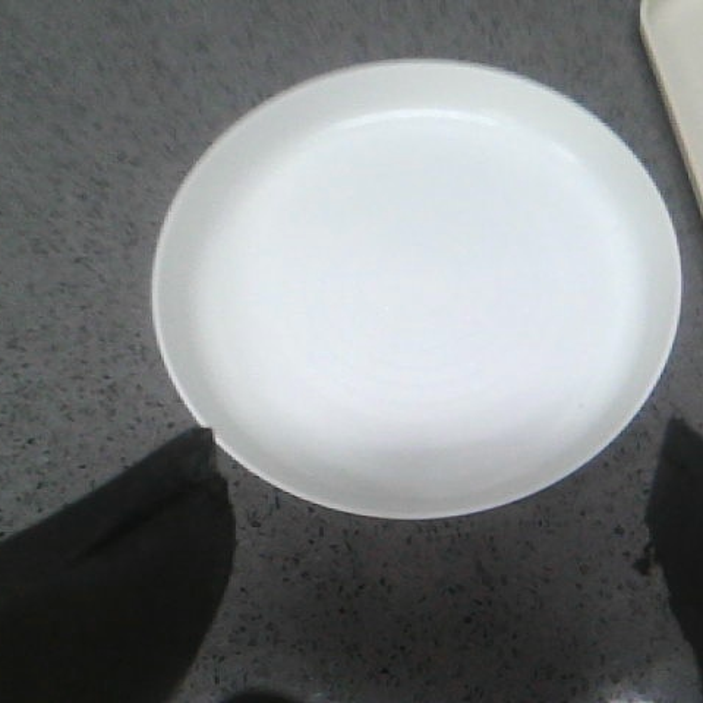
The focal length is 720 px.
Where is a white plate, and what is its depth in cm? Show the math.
Position in the image: (419, 271)
Opposite edges: (153, 289), (678, 289)
Size in pixels = 678 - 153 = 525 px
True size: about 18.1 cm
Distance = focal length * true size / size in pixels = 720 * 18.1 / 525 = 24.8 cm
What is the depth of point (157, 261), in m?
0.250
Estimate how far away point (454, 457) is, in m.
0.239
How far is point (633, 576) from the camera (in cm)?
22.8
